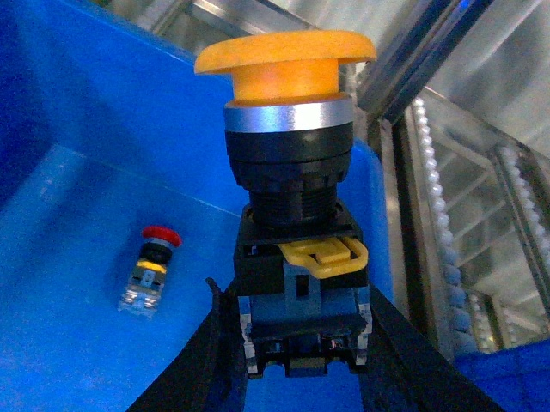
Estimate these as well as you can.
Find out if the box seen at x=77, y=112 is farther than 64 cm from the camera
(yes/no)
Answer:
No
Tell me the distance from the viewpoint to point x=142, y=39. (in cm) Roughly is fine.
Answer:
27
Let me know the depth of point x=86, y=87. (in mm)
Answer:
308
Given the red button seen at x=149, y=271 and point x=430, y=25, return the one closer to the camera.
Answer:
red button seen at x=149, y=271
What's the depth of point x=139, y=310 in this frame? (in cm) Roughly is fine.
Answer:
31
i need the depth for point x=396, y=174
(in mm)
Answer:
712
